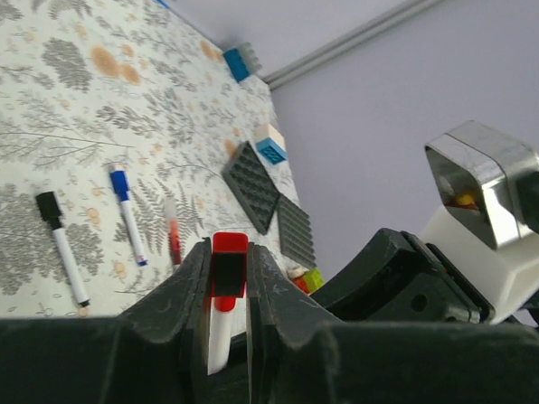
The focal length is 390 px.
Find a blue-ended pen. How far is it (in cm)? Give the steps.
Position in the image: (118, 180)
Edges: (116, 170), (140, 264)
Size in the image = sqrt((140 - 116)**2 + (264 - 170)**2) = 97 px
Real size ~ 10.3 cm
Depth = focal length * real size / size in the image = 390 * 10.3 / 97 = 41.4 cm
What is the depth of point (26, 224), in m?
0.32
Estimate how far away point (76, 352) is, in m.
0.03
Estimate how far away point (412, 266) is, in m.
0.18
